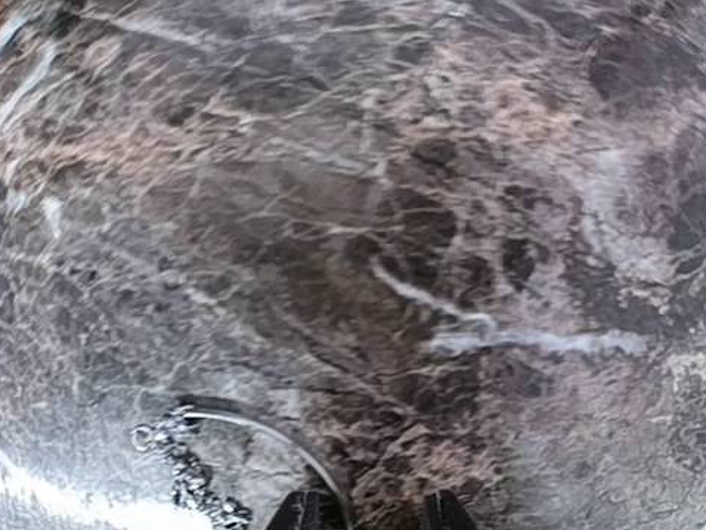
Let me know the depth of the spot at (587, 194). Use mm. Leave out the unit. 94
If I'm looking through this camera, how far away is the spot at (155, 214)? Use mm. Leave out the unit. 95
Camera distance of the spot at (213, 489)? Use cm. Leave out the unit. 9.8
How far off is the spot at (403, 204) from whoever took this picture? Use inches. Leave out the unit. 3.7
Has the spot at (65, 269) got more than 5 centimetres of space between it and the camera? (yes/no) Yes.
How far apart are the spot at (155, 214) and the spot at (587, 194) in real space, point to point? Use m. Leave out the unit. 0.086
